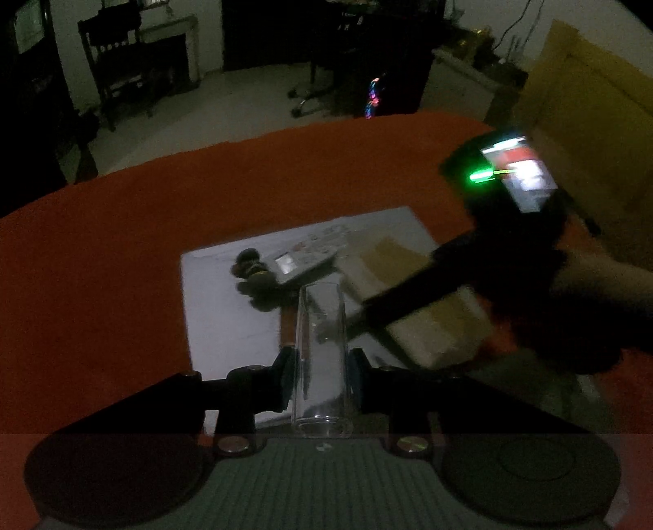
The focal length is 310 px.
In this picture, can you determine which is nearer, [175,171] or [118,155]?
[175,171]

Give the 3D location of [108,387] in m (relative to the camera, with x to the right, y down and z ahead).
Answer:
(-0.280, 0.128, 0.318)

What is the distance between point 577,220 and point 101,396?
3.407 ft

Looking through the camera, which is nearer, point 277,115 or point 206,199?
point 206,199

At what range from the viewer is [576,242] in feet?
1.802

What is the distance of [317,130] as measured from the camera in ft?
2.243

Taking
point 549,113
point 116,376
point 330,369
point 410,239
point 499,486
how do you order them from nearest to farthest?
1. point 499,486
2. point 330,369
3. point 116,376
4. point 410,239
5. point 549,113

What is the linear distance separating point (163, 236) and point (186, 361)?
23.1 centimetres

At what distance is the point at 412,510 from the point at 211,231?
495 mm

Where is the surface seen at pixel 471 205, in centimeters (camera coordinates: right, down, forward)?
(9.0, -5.1, 17.4)

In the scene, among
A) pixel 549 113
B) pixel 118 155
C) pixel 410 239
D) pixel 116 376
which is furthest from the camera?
pixel 118 155

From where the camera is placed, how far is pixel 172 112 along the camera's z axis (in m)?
2.429

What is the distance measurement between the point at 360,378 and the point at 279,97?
3.165 metres

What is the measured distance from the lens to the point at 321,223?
45.5cm

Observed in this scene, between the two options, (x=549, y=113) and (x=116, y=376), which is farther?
(x=549, y=113)

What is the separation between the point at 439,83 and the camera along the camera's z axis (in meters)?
1.052

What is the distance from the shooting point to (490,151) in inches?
6.06

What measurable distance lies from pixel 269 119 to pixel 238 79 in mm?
1330

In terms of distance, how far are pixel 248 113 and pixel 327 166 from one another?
2311 millimetres

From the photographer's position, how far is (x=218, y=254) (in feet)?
1.431

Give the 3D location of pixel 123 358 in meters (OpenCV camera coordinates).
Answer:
(-0.267, 0.094, 0.343)

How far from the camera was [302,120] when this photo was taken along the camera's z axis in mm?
2305

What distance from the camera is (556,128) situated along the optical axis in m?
0.664
